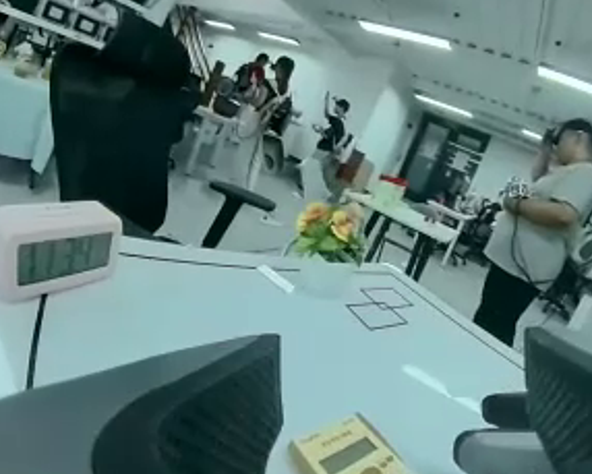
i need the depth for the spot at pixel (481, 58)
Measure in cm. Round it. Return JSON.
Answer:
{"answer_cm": 319}
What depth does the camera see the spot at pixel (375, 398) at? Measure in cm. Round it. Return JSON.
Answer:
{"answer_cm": 33}
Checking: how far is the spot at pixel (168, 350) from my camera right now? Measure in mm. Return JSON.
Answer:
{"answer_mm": 317}
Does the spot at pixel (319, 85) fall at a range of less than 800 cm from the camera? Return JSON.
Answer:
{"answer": true}
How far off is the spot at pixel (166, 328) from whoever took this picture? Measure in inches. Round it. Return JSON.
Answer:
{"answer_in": 14}
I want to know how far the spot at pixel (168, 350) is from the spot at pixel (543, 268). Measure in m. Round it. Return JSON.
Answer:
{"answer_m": 1.32}
